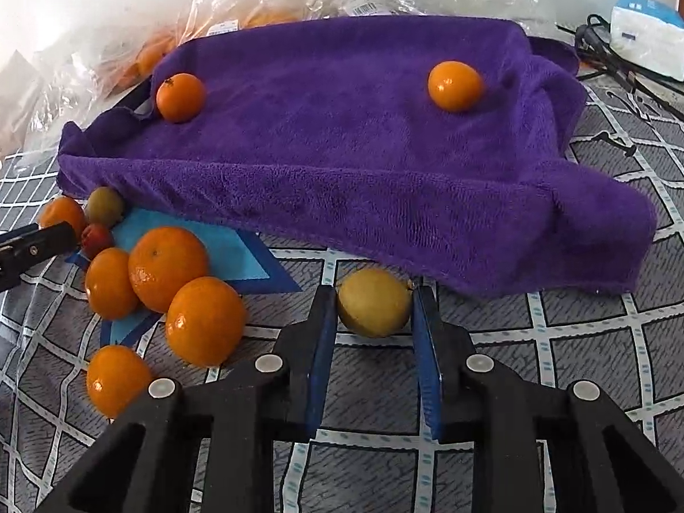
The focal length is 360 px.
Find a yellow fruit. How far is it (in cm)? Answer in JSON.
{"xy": [374, 301], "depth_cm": 10.9}
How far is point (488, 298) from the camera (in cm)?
13.1
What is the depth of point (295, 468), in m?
0.093
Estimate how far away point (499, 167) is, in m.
0.175
